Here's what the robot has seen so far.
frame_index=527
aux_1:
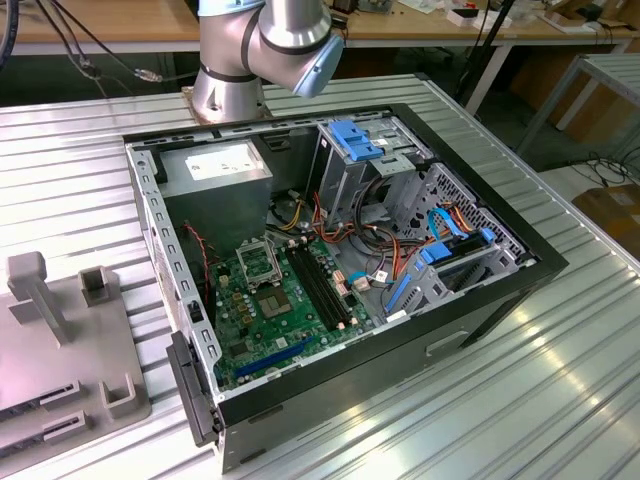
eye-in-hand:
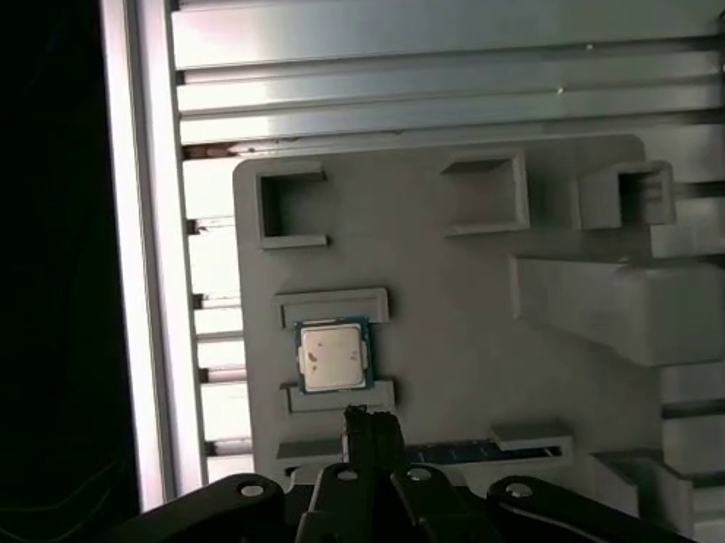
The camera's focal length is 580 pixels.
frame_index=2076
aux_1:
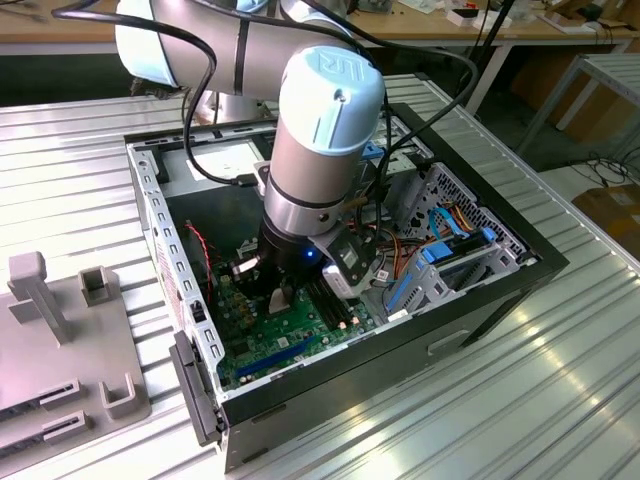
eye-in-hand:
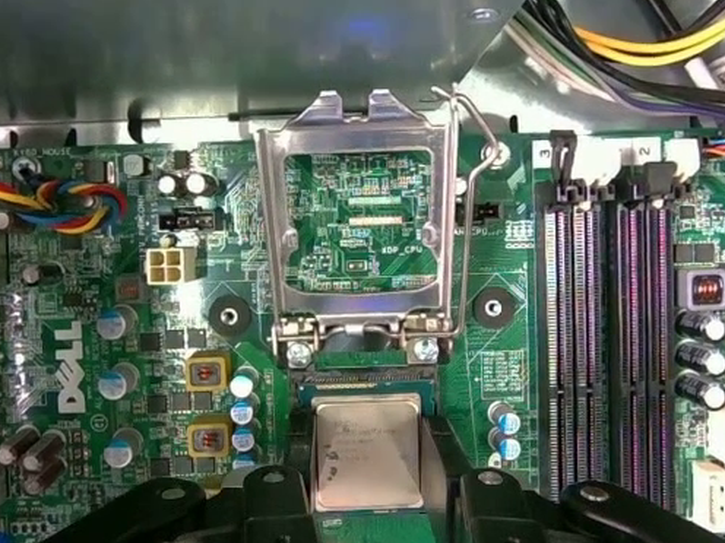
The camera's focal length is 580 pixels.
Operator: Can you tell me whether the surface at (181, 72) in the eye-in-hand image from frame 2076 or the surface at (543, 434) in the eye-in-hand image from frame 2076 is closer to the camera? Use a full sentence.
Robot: Of the surface at (181, 72) in the eye-in-hand image from frame 2076 and the surface at (543, 434) in the eye-in-hand image from frame 2076, the camera is closer to the surface at (181, 72) in the eye-in-hand image from frame 2076.
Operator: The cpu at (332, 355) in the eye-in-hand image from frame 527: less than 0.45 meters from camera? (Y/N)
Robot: Y
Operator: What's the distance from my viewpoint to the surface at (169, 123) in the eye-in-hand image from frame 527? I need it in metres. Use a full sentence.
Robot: In camera coordinates, the surface at (169, 123) in the eye-in-hand image from frame 527 has a depth of 0.30 meters.
